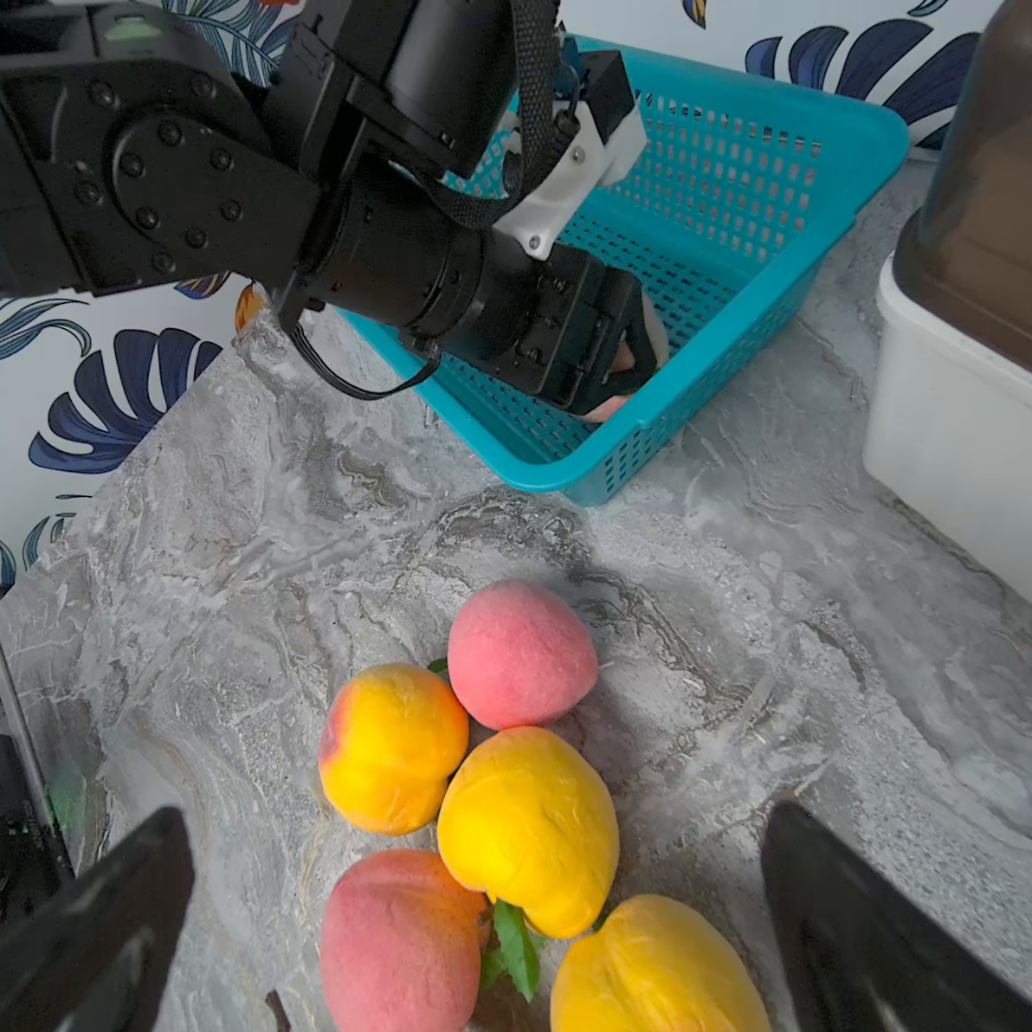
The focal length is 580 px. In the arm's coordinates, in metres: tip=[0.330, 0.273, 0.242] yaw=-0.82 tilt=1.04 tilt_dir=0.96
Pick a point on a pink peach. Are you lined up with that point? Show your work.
Pink peach: at (522, 647)
Where the gripper would land if lowered straight down: (647, 871)
Gap right in the image ≈ -0.041 m
Gap up in the image ≈ 0.087 m
Image right, in the arm's axes = (cos(yaw), sin(yaw)) = (cos(-0.82), sin(-0.82)) = (0.682, -0.731)
Image up, in the arm's axes = (-sin(yaw), cos(yaw)) = (0.731, 0.682)
Move = gap right · image right + gap up · image up = -0.041 · (0.682, -0.731) + 0.087 · (0.731, 0.682) = (0.036, 0.089) m
New position = tip + move = (0.330, 0.273) + (0.036, 0.089) = (0.366, 0.362) m
Distance to move = √(0.036² + 0.089²) = 0.096 m
Lined up (within 0.02 m)? 0.096 ≥ 0.02, so no
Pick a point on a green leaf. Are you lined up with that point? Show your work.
Green leaf: at (517, 939)
Where the gripper would land if lowered straight down: (647, 871)
Gap right in the image ≈ -0.050 m
Gap up in the image ≈ -0.024 m
Image right, in the arm's axes = (cos(yaw), sin(yaw)) = (cos(-0.82), sin(-0.82)) = (0.682, -0.731)
Image up, in the arm's axes = (-sin(yaw), cos(yaw)) = (0.731, 0.682)
Move = gap right · image right + gap up · image up = -0.050 · (0.682, -0.731) + (-0.024) · (0.731, 0.682) = (-0.052, 0.020) m
New position = tip + move = (0.330, 0.273) + (-0.052, 0.020) = (0.278, 0.293) m
Distance to move = √((-0.052)² + 0.020²) = 0.056 m
Lined up (within 0.02 m)? 0.056 ≥ 0.02, so no
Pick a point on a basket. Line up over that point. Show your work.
Basket: at (759, 170)
Where the gripper would land if lowered straight down: (647, 871)
Gap right in the image ≈ 0.121 m
Gap up in the image ≈ 0.338 m
Image right, in the arm's axes = (cos(yaw), sin(yaw)) = (cos(-0.82), sin(-0.82)) = (0.682, -0.731)
Image up, in the arm's axes = (-sin(yaw), cos(yaw)) = (0.731, 0.682)
Move = gap right · image right + gap up · image up = 0.121 · (0.682, -0.731) + 0.338 · (0.731, 0.682) = (0.330, 0.142) m
New position = tip + move = (0.330, 0.273) + (0.330, 0.142) = (0.660, 0.415) m
Distance to move = √(0.330² + 0.142²) = 0.359 m
Lined up already (within 0.02 m)? 0.359 ≥ 0.02, so no
